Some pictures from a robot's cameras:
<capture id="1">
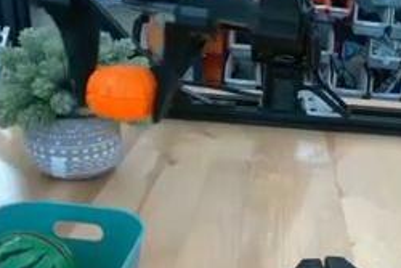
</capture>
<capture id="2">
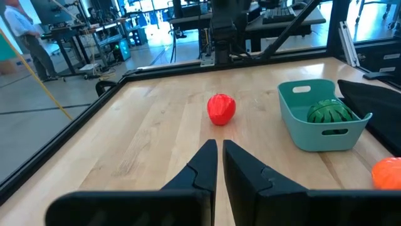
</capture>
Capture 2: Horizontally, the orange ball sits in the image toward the right.
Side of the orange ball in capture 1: left.
